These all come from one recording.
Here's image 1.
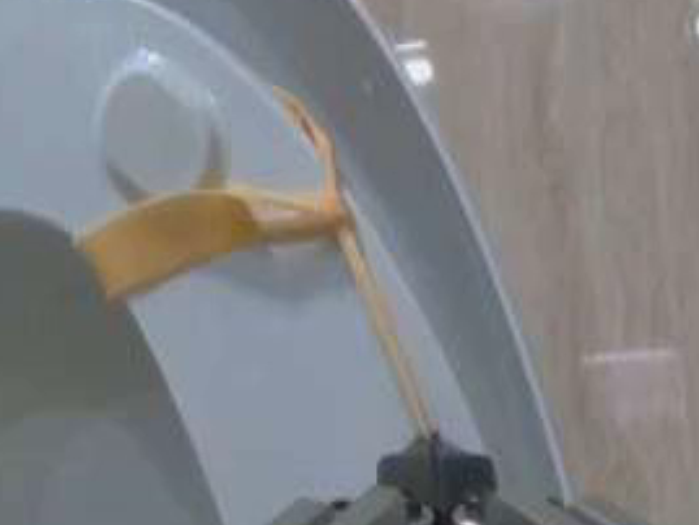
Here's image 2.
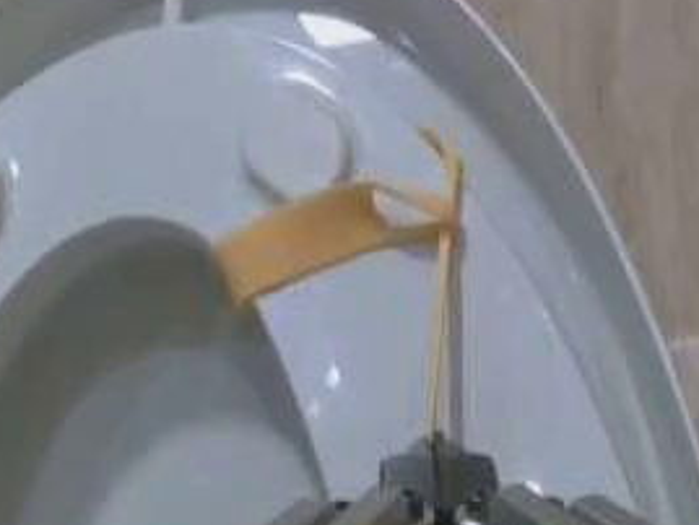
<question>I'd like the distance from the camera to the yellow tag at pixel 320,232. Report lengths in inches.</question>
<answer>It's 9.8 inches away.</answer>
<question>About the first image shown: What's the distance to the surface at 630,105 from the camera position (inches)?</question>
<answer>Estimated at 24.4 inches.</answer>
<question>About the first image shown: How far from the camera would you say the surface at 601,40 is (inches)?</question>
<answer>The camera is 25.0 inches from the surface at 601,40.</answer>
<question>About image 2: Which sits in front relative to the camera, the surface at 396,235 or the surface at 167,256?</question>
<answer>The nearer one is the surface at 396,235.</answer>
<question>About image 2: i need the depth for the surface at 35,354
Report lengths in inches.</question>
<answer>11.5 inches.</answer>
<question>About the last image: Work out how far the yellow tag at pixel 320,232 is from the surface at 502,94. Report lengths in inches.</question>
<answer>I get 2.7 inches.</answer>
